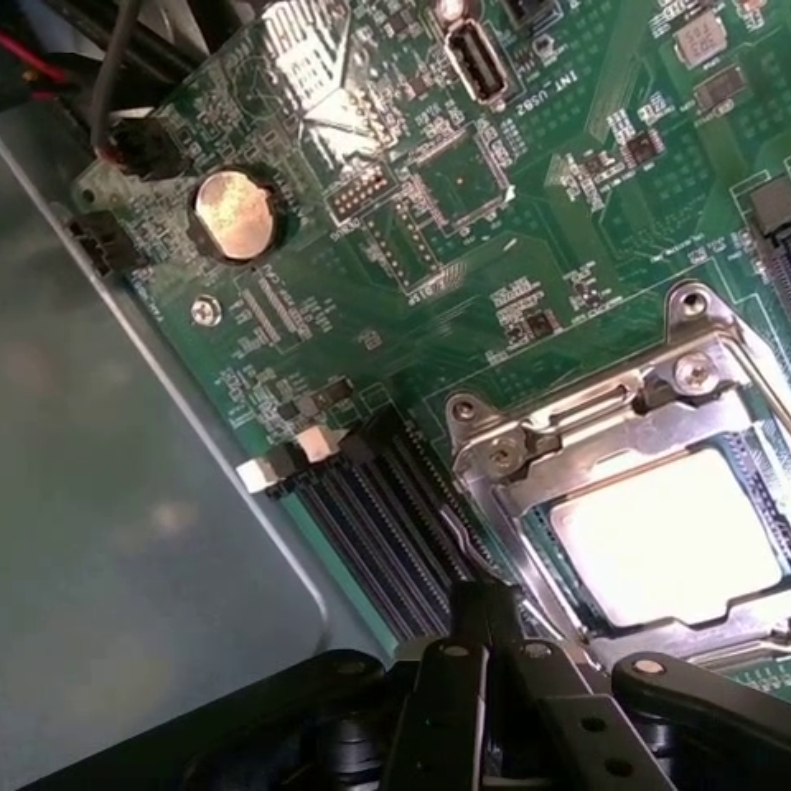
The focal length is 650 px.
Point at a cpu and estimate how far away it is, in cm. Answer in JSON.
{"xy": [668, 536], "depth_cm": 14.9}
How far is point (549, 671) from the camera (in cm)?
9.8
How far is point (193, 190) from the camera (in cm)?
14.9
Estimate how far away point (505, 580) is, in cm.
17.0
